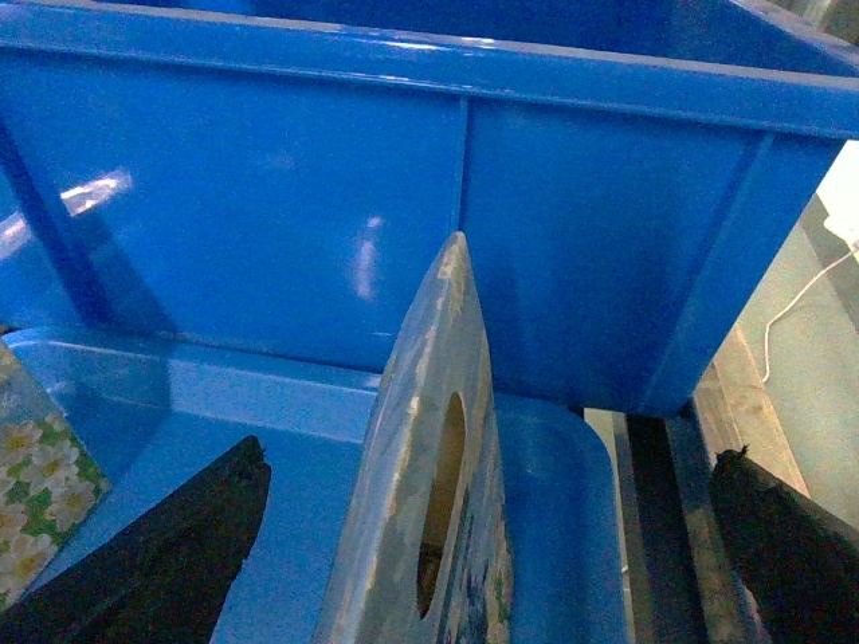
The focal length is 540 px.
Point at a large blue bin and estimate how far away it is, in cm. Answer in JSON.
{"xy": [624, 153], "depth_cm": 17.7}
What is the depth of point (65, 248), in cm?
25.0
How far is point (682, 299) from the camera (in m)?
0.21
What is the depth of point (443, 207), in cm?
20.2
